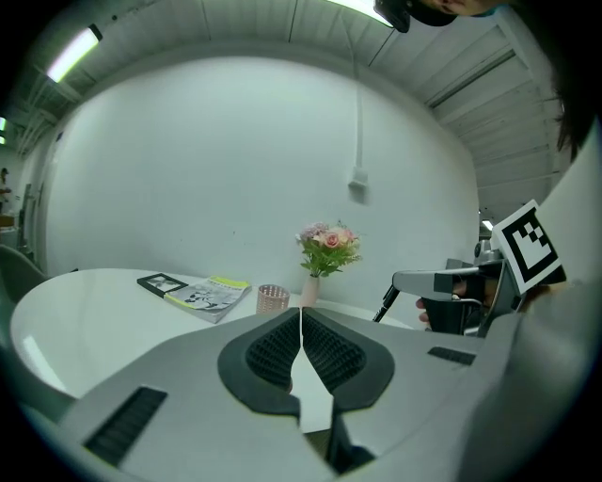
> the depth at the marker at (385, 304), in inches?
Its depth is about 6.6 in.
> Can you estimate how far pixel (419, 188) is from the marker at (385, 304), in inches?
My estimate is 40.8 in.
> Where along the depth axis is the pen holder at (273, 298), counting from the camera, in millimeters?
Somewhere near 337 mm.
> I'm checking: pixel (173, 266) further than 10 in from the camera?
yes
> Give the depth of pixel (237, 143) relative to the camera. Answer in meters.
It's about 0.565 m away.
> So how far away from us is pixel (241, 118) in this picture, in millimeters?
Somewhere near 559 mm.
